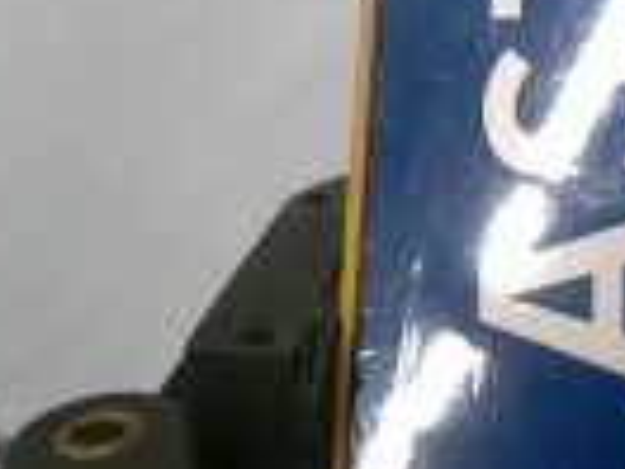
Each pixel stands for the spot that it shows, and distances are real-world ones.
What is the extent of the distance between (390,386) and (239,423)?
0.010m

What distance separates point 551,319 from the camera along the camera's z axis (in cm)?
6.5

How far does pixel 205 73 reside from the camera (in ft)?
0.916

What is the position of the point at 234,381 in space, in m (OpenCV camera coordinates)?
(-0.005, 0.009, 0.069)

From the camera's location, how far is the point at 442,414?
0.216 ft

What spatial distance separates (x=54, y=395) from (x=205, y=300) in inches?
1.59

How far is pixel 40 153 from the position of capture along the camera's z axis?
279 millimetres

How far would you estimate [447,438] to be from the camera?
0.215 feet

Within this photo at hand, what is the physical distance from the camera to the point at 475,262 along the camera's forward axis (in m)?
0.067

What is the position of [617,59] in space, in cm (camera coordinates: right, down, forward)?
(2.1, -1.2, 6.8)

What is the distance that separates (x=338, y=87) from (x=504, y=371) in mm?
214

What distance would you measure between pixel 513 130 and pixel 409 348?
16 mm

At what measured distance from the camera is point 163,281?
0.264 meters

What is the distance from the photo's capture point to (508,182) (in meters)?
0.068

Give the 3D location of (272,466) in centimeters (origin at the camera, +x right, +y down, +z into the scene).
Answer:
(-0.2, 1.5, 6.9)

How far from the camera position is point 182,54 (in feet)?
0.924
